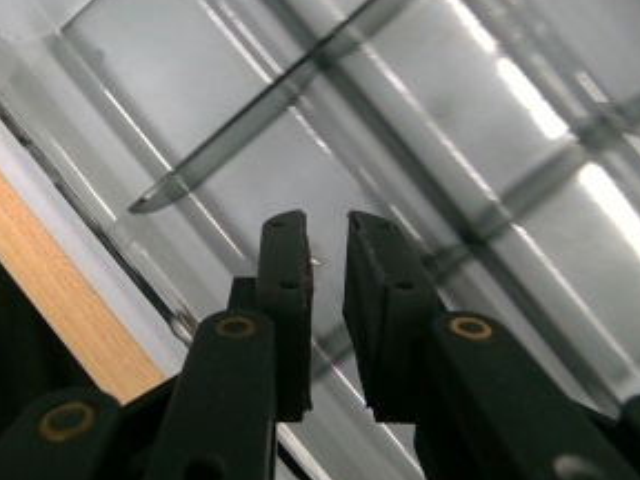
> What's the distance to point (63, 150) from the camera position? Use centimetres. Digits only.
11.8
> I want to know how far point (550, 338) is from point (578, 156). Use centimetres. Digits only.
5.0
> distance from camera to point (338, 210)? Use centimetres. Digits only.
13.5
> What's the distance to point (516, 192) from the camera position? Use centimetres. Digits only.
13.4
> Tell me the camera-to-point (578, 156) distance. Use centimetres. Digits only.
13.3
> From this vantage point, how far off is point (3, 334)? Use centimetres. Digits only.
20.4
